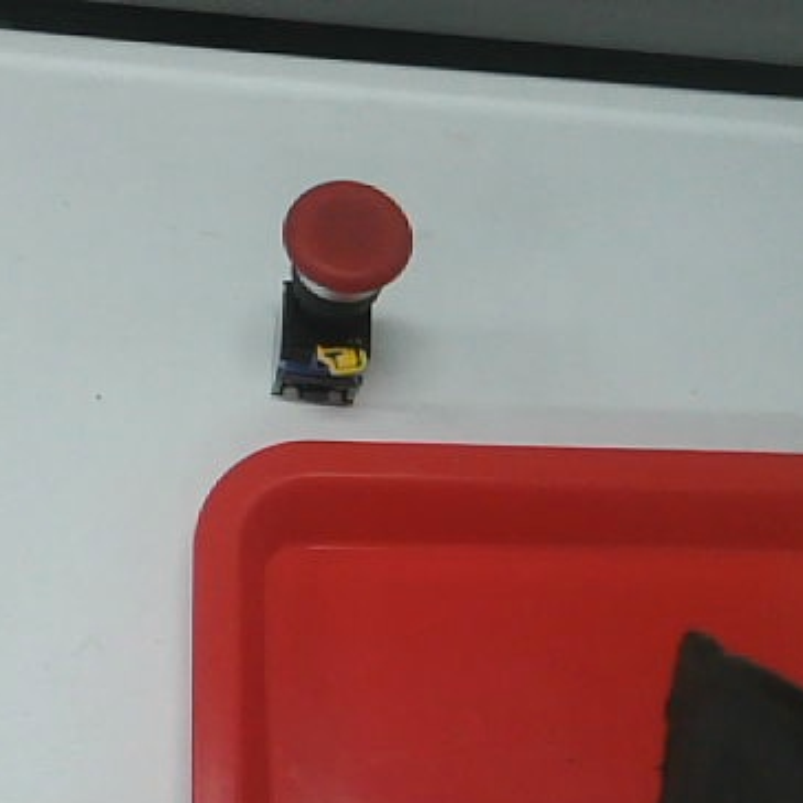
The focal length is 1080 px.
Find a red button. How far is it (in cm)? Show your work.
Location: (345, 232)
Opposite edges: (285, 238), (411, 238)
Span in the image = 411 - 285 = 126 px
Physical span ≈ 3.8 cm
Distance from the camera = focal length × physical span / span in the image = 1080 × 3.8 / 126 = 32.6 cm
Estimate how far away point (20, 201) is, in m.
0.41
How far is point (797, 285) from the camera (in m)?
0.43
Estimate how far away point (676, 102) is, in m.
0.46
